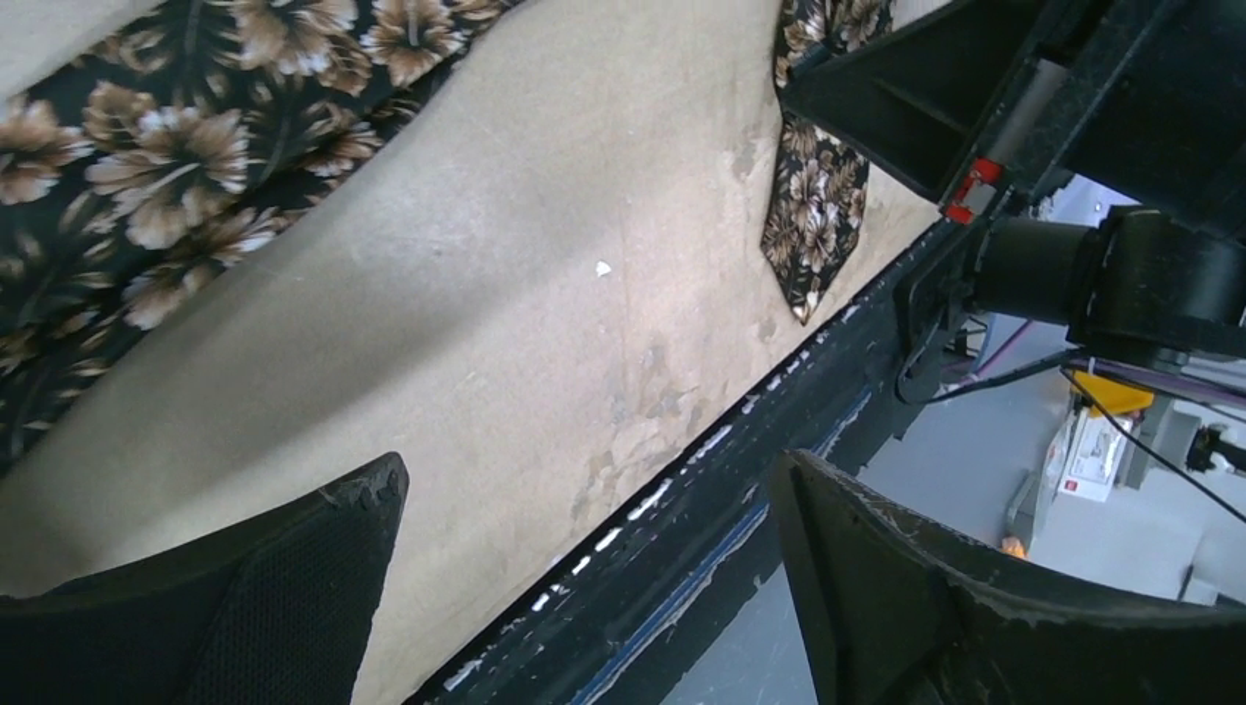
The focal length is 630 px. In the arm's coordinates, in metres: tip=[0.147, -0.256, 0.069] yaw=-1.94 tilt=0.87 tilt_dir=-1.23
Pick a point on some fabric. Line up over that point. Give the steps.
Fabric: pixel (811, 234)
Spot straight below the gripper: (467, 393)
Gap right in the image ≈ 0.179 m
Gap up in the image ≈ 0.036 m
Image right, in the arm's axes = (cos(yaw), sin(yaw)) = (cos(-1.94), sin(-1.94)) = (-0.361, -0.933)
Image up, in the arm's axes = (-sin(yaw), cos(yaw)) = (0.933, -0.361)
Move = gap right × image right + gap up × image up = 0.179 × (-0.361, -0.933) + 0.036 × (0.933, -0.361) = (-0.031, -0.180) m
Target = tip + move = (0.147, -0.256) + (-0.031, -0.180) = (0.116, -0.436) m
Distance to move = √((-0.031)² + (-0.180)²) = 0.183 m
Lined up before the move (within 0.02 m)? 0.183 ≥ 0.02, so no
